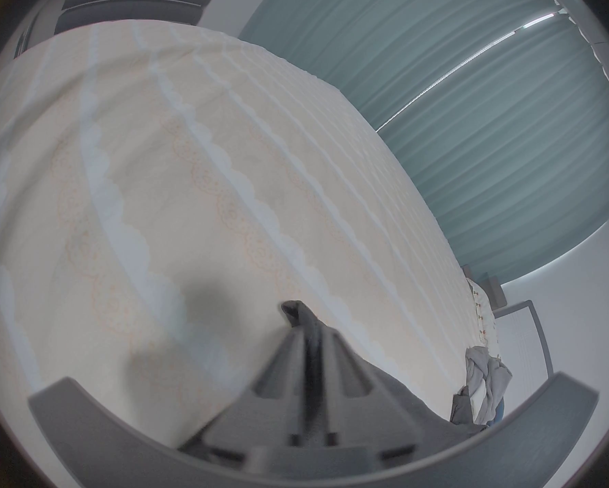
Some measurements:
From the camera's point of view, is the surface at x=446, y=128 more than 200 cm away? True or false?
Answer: False.
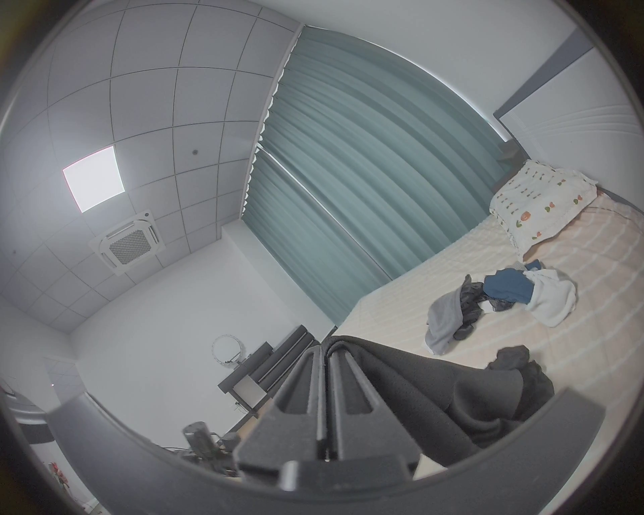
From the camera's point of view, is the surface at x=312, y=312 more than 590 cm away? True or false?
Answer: False.
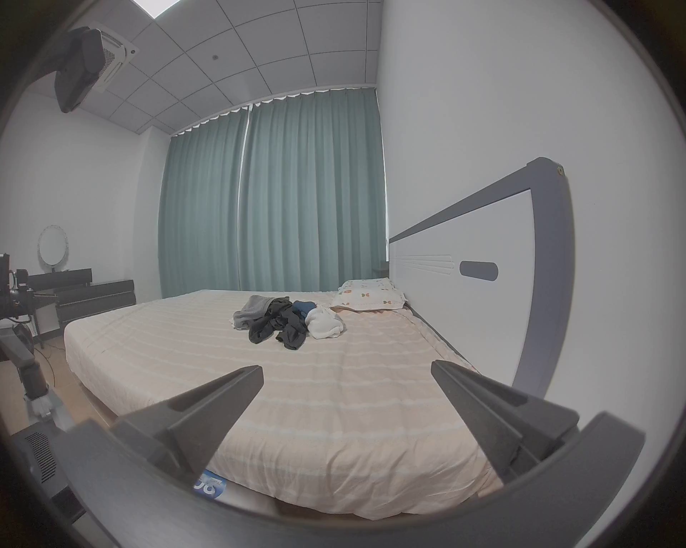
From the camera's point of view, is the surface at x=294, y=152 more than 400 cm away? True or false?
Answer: False.
